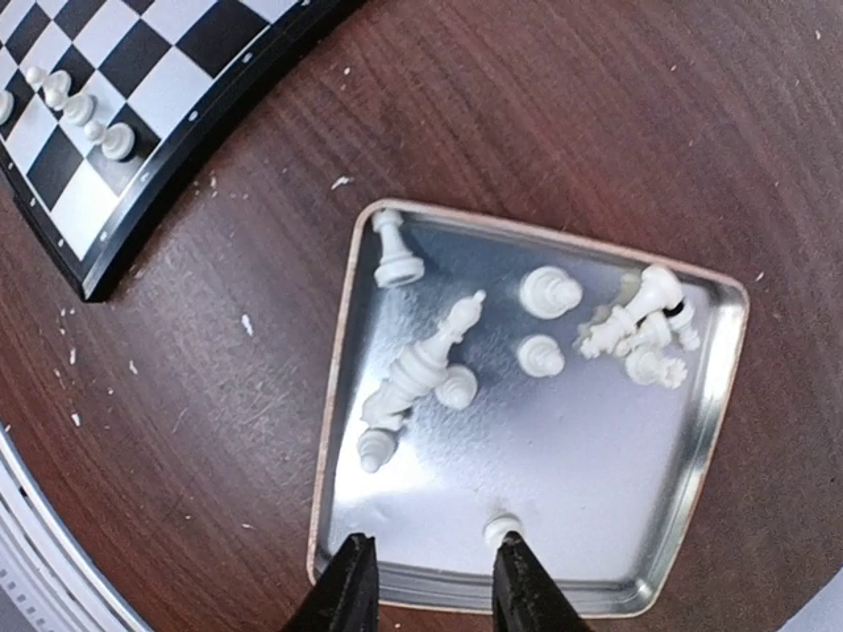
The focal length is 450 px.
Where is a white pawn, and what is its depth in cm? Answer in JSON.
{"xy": [548, 292], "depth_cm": 16.6}
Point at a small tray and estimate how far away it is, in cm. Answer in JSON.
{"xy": [598, 457], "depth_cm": 17.7}
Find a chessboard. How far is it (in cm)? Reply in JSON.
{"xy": [165, 66], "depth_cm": 14.7}
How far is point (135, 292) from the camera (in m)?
0.17
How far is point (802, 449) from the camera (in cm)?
18.0
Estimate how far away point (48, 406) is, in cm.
17.4
